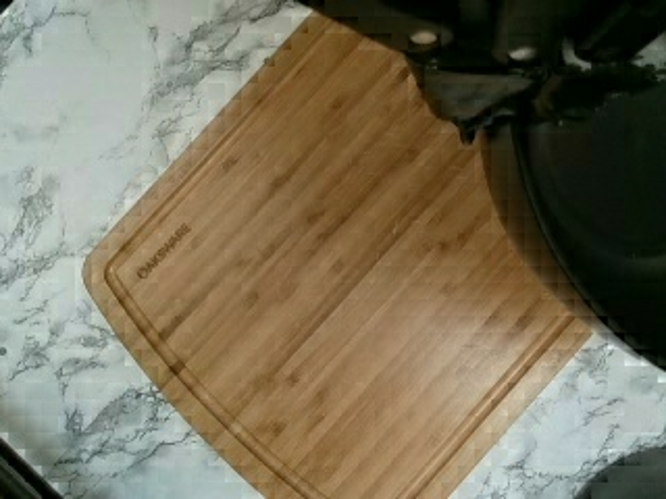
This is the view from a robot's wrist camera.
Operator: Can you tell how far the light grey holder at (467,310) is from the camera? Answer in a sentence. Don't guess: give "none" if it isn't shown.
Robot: none
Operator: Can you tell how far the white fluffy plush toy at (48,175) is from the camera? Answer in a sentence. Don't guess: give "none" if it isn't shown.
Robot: none
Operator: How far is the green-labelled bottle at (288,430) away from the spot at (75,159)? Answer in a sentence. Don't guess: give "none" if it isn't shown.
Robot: none
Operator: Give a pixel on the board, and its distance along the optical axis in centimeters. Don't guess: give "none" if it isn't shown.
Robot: (321,290), 44.4 cm
